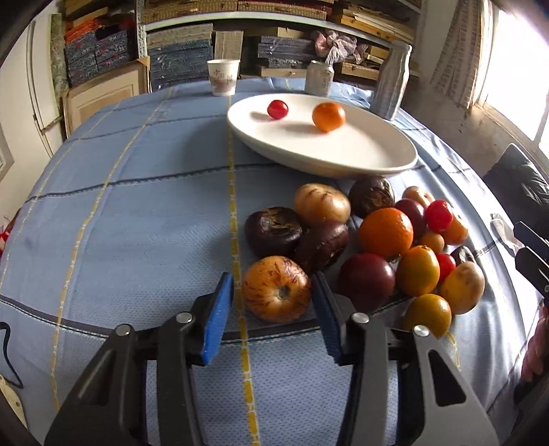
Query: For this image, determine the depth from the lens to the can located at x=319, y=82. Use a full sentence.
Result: The camera is separated from the can located at x=319, y=82 by 40.3 centimeters.
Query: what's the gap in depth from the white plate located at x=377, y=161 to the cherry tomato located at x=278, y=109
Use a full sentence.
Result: How much farther the cherry tomato located at x=278, y=109 is than the white plate located at x=377, y=161 from the camera: 3.9 centimeters.
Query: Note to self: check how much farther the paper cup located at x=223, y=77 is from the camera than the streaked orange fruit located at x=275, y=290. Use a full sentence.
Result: The paper cup located at x=223, y=77 sits deeper in the scene than the streaked orange fruit located at x=275, y=290, by 24.9 centimeters.
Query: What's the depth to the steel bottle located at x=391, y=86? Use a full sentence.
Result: In this image, the depth of the steel bottle located at x=391, y=86 is roughly 34.6 centimeters.
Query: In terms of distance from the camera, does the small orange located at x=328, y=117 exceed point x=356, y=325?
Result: Yes.
